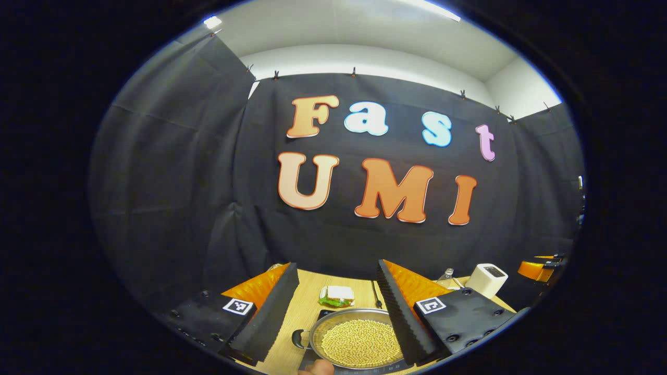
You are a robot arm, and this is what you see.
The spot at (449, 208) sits 29.8 inches from the camera.
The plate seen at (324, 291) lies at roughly 23.0 inches from the camera.
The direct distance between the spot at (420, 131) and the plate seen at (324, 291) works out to 40.0 inches.
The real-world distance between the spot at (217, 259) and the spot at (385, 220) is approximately 37.1 inches.
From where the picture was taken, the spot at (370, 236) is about 32.2 inches away.
